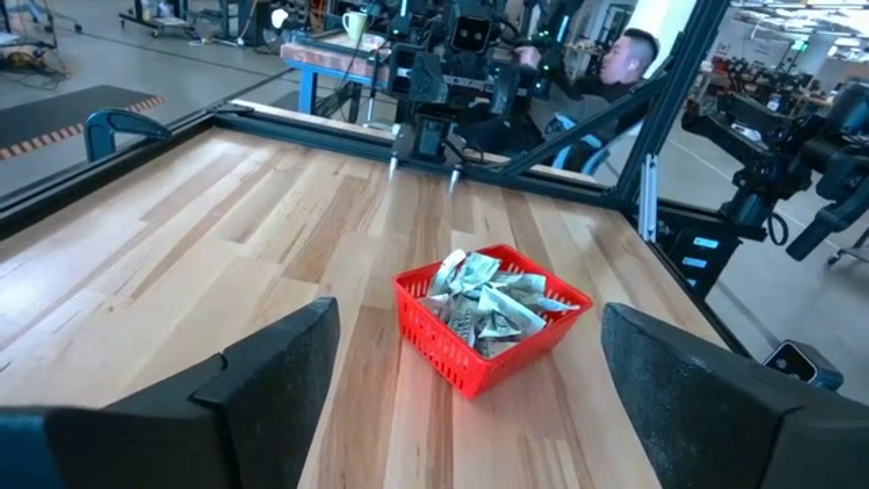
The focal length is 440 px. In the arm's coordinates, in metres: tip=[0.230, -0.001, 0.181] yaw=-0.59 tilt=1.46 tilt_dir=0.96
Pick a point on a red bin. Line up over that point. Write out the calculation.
Red bin: at (471, 372)
Going straight down, the gripper lands: below the picture
Offset right in the picture ~ 0.043 m
Offset up in the picture ~ 0.155 m
Picture right, in the arm's axes = (cos(yaw), sin(yaw)) = (cos(-0.59), sin(-0.59)) = (0.831, -0.556)
Picture up, in the arm's axes = (-sin(yaw), cos(yaw)) = (0.556, 0.831)
Move = offset right * picture right + offset up * picture up = 0.043 * (0.831, -0.556) + 0.155 * (0.556, 0.831) = (0.122, 0.105) m
New position = tip + move = (0.230, -0.001) + (0.122, 0.105) = (0.352, 0.104) m
Distance to move = sqrt(0.122**2 + 0.105**2) = 0.161 m
Lined up to begin with (within 0.02 m)? 0.161 >= 0.02, so no
